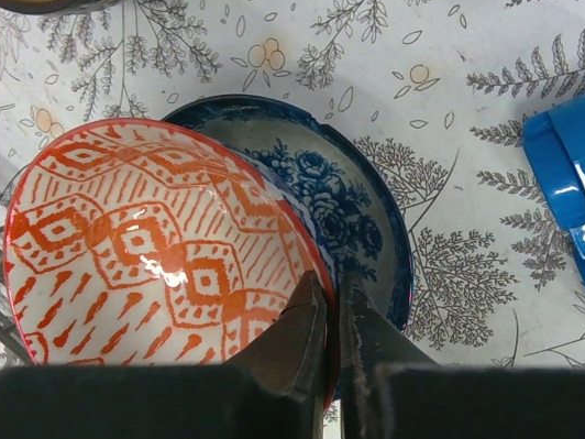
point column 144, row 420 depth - 0.032 m
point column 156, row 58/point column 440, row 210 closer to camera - point column 440, row 210
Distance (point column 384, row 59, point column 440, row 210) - 0.066 m
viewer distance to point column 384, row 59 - 0.189 m
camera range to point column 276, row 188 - 0.132 m
